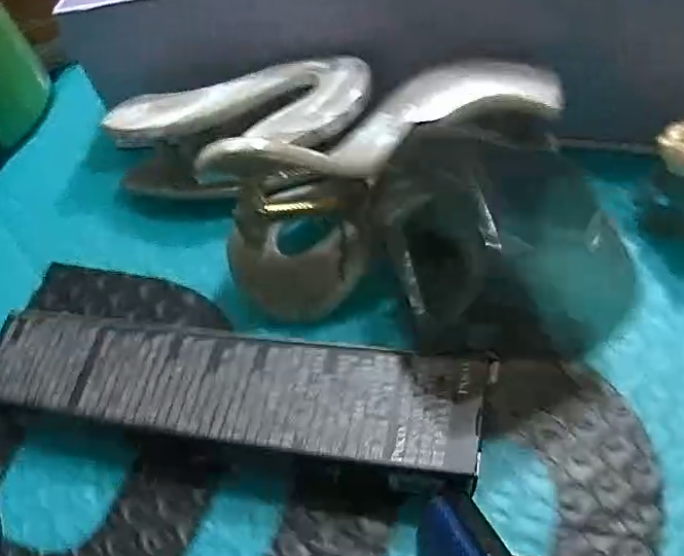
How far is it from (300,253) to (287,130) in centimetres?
3.0

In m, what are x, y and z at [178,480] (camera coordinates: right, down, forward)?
(-0.036, 0.046, 0.135)

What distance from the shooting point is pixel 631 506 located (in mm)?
118

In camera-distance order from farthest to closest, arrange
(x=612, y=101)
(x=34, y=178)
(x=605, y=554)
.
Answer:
(x=34, y=178)
(x=612, y=101)
(x=605, y=554)

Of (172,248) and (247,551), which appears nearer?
(247,551)

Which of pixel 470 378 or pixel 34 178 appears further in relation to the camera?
pixel 34 178

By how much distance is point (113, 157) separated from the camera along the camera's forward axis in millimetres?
207

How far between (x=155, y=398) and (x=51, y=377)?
30 mm

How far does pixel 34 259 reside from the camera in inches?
7.27

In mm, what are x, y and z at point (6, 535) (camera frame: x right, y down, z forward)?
(-80, 63, 130)

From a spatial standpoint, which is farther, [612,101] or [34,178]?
[34,178]

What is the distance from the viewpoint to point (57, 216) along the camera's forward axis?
0.195 metres

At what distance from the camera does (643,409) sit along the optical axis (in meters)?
0.130

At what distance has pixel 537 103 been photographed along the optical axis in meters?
0.141

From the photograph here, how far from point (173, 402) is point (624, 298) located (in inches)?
4.35

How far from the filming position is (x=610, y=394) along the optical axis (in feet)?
0.437

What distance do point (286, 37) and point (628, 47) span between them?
0.299 feet

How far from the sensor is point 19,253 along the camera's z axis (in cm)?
18.8

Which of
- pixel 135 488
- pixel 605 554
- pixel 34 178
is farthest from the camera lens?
pixel 34 178

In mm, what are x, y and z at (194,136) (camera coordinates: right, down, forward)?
(-40, -40, 170)

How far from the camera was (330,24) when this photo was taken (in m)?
0.156

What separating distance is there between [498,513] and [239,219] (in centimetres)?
8.7

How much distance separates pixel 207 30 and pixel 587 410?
13.6 centimetres
